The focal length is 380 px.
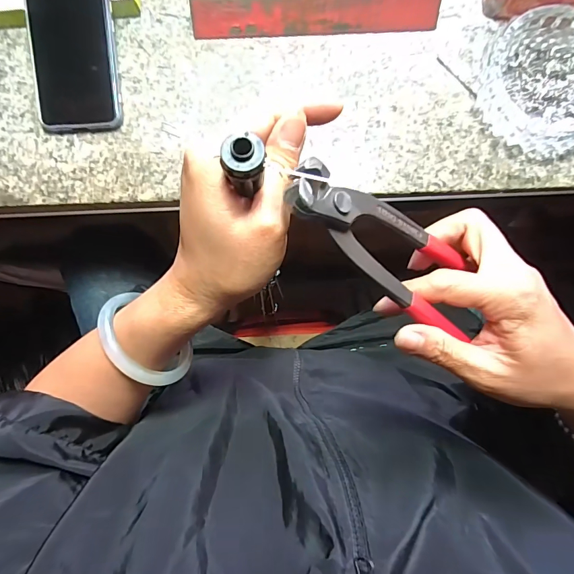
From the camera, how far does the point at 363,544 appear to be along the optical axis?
0.194 metres

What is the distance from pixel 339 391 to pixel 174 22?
405mm

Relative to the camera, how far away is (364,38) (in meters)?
0.386

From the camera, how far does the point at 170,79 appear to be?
374mm

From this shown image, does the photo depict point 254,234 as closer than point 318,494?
Yes

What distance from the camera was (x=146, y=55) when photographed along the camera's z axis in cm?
37.6

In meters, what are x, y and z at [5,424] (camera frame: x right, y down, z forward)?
(-0.174, 0.085, 0.224)

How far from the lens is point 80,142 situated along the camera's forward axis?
1.196ft

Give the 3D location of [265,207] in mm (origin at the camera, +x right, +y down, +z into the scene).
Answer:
(-10, -37, 184)

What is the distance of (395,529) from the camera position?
20.9 centimetres

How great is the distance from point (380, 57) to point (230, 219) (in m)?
0.300

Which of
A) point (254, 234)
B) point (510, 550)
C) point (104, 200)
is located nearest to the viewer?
point (254, 234)

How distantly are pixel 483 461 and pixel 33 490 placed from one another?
0.974 feet

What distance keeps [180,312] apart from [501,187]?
327 millimetres

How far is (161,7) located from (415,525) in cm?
48.4

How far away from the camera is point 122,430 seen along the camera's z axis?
0.266 metres

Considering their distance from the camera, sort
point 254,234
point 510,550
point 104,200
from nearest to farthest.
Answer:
point 254,234, point 510,550, point 104,200

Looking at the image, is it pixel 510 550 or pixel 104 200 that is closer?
pixel 510 550

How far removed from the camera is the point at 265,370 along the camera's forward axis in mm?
398

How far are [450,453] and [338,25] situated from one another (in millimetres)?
391

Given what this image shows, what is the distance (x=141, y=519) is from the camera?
0.624 feet

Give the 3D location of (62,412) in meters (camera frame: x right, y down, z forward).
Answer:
(-0.148, 0.083, 0.241)

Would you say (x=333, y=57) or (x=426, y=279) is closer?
(x=426, y=279)
